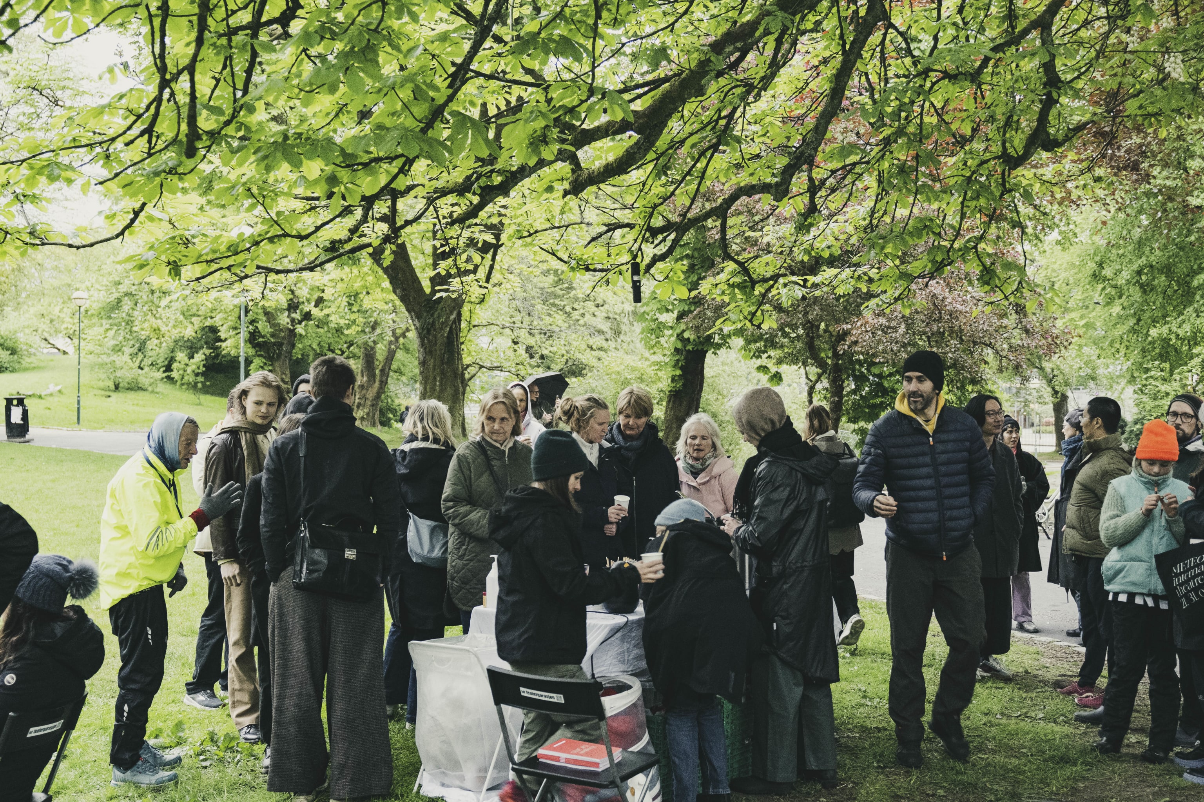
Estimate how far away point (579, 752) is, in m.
4.12
